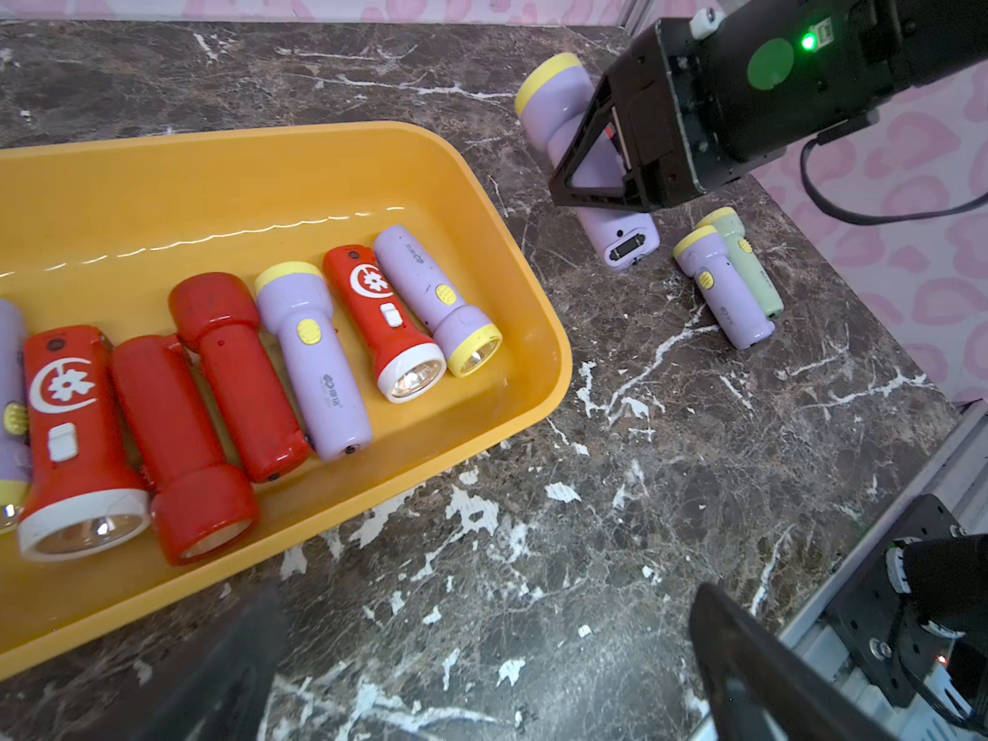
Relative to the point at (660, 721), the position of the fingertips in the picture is higher.
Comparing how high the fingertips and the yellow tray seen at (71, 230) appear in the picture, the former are lower.
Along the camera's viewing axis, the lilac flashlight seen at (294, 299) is 10.3 inches out.
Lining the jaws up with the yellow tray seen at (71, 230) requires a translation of 10.3 inches left and 1.7 inches up.
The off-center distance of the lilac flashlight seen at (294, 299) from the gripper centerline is 4.7 inches left.
